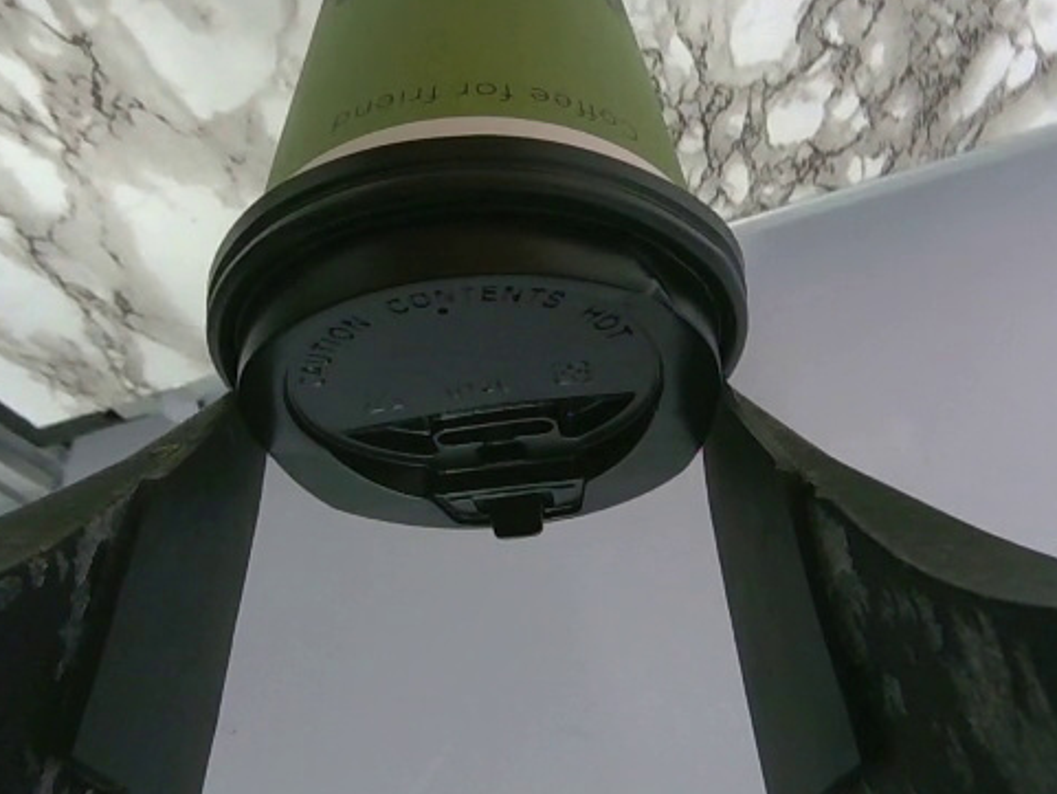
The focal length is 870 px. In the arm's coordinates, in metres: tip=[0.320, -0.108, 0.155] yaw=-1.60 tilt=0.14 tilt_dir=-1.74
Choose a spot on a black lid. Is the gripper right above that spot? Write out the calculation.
Black lid: pixel (473, 328)
Spot straight below the gripper: (485, 409)
Gap right in the picture ~ -0.002 m
Gap up in the picture ~ 0.036 m
Picture right, in the arm's axes = (cos(yaw), sin(yaw)) = (cos(-1.60), sin(-1.60)) = (-0.029, -1.000)
Picture up, in the arm's axes = (-sin(yaw), cos(yaw)) = (1.000, -0.029)
Move = gap right * picture right + gap up * picture up = -0.002 * (-0.029, -1.000) + 0.036 * (1.000, -0.029) = (0.036, 0.001) m
New position = tip + move = (0.320, -0.108) + (0.036, 0.001) = (0.356, -0.107) m
Length of the move = sqrt(0.036**2 + 0.001**2) = 0.036 m
Lined up (within 0.02 m)? 0.036 >= 0.02, so no
